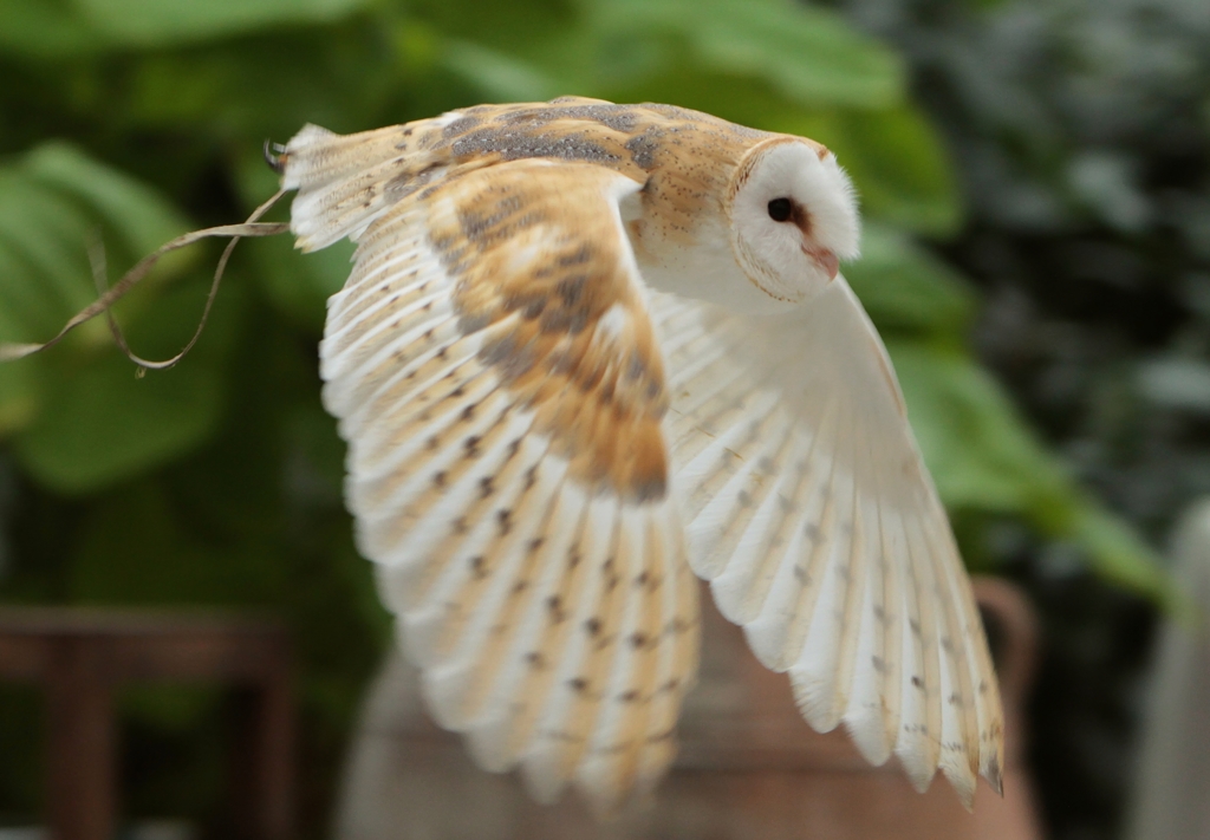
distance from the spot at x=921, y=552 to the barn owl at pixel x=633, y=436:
35.1 cm
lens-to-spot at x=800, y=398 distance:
129.6 cm
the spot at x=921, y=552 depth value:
123.0 cm
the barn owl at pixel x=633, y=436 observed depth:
93.1 cm
